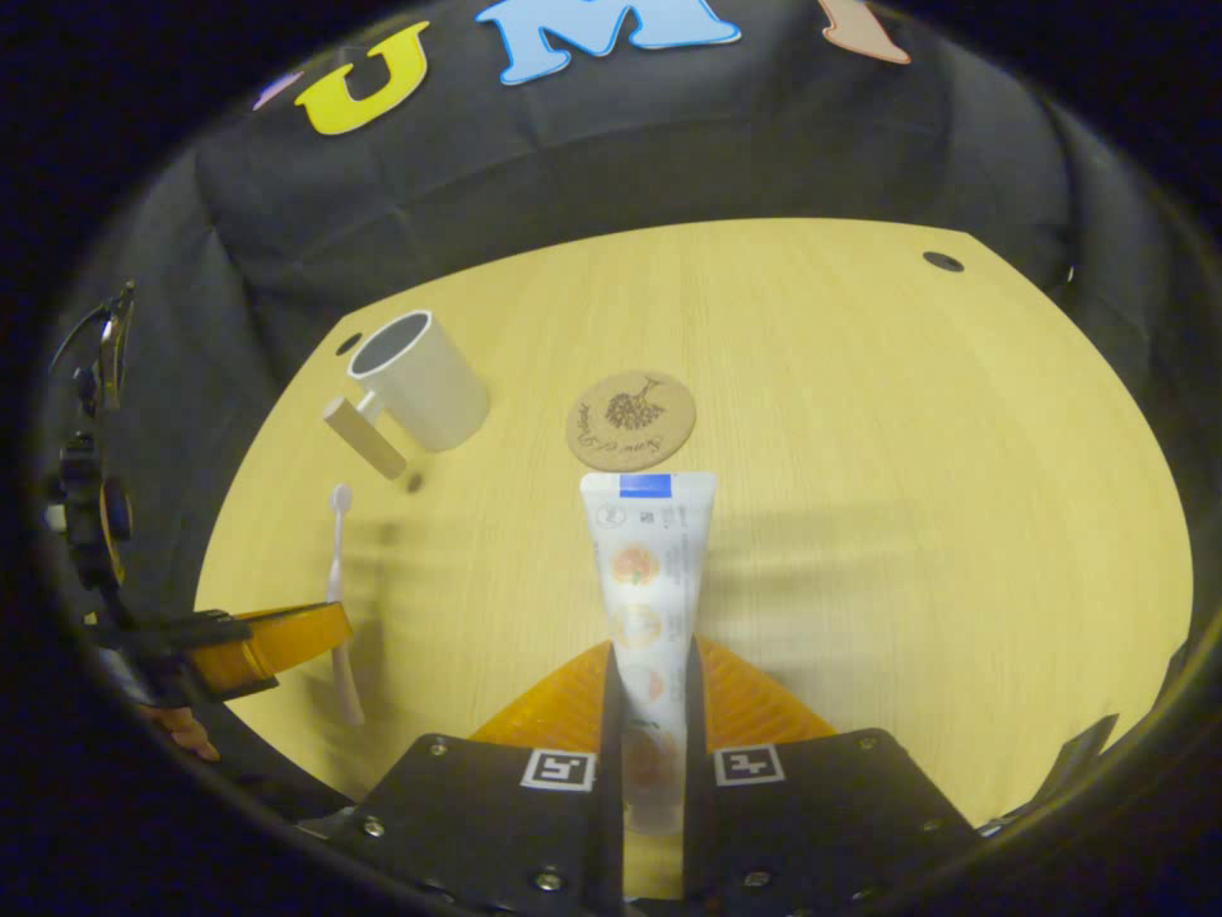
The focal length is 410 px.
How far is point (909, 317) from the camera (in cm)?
30.4
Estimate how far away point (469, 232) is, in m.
0.561
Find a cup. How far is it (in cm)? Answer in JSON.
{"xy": [409, 367], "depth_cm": 23.5}
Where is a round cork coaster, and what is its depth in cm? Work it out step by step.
Position in the image: (629, 422)
Endpoints: (567, 439), (693, 403)
Span in the image = sqrt((693 - 567)**2 + (439 - 403)**2) = 131 px
Actual span ~ 9.6 cm
Distance = focal length * actual span / span in the image = 410 * 9.6 / 131 = 30.0 cm
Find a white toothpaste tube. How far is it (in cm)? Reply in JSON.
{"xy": [646, 507], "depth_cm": 10.9}
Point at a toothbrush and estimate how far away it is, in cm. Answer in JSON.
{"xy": [340, 492], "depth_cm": 19.2}
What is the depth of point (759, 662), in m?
0.182
